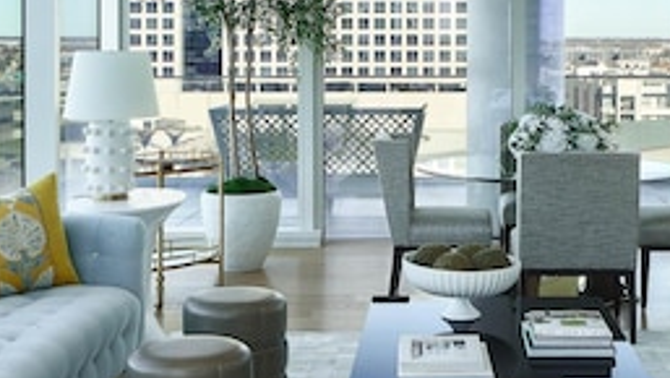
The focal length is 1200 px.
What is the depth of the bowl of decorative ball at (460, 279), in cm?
382.4
